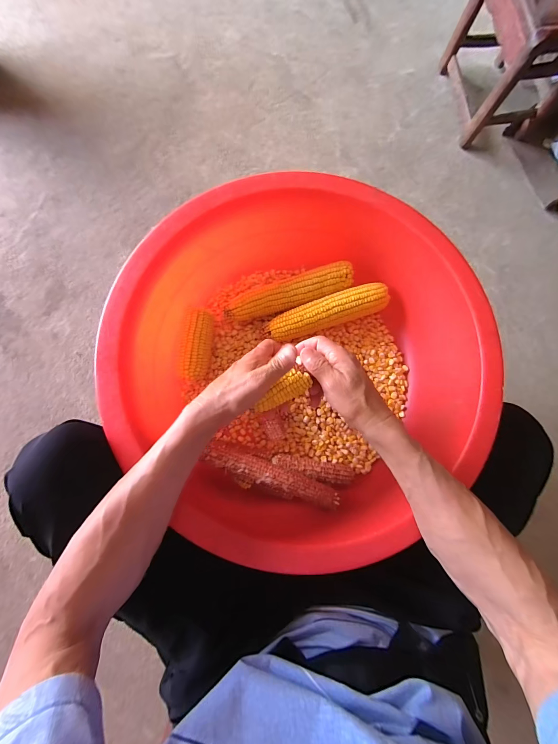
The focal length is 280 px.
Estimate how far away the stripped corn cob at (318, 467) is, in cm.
44.3
